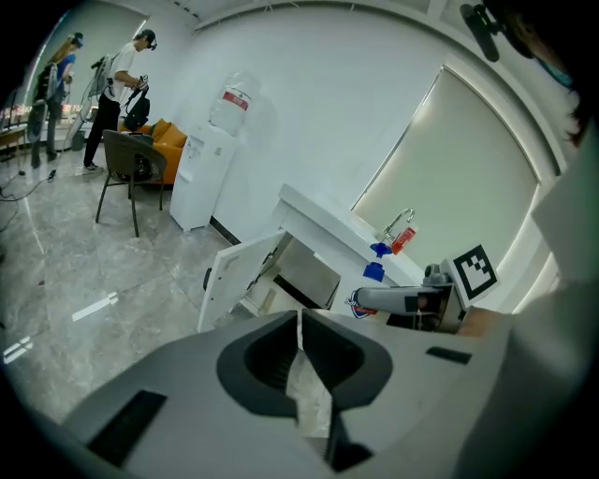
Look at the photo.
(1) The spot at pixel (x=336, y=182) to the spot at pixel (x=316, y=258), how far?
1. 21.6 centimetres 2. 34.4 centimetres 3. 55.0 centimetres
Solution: 3
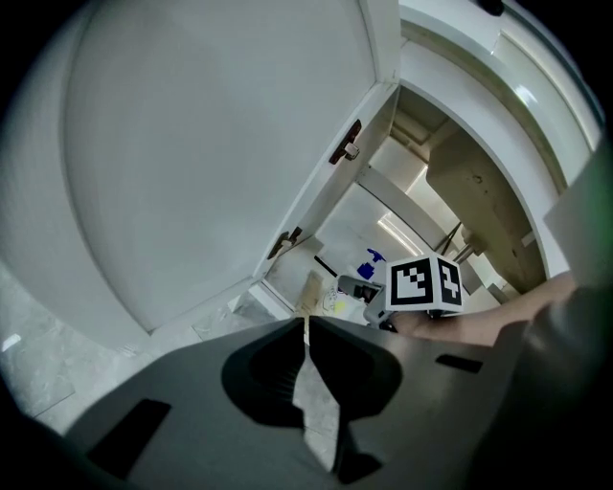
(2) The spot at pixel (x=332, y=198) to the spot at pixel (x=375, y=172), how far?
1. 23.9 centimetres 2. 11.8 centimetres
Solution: 1
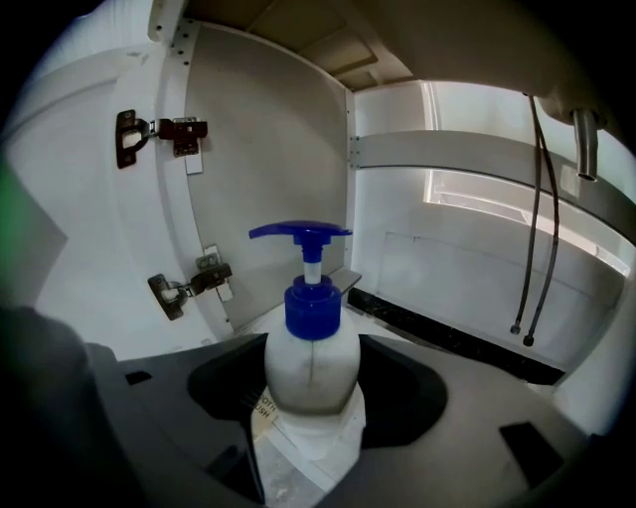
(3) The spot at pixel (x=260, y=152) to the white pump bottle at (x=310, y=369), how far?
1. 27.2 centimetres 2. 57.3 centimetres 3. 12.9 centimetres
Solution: 1
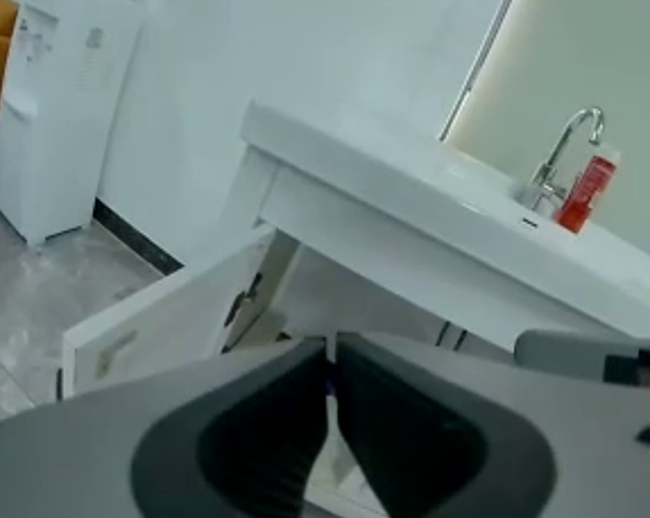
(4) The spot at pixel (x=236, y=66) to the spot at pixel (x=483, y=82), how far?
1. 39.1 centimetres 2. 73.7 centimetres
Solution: 2
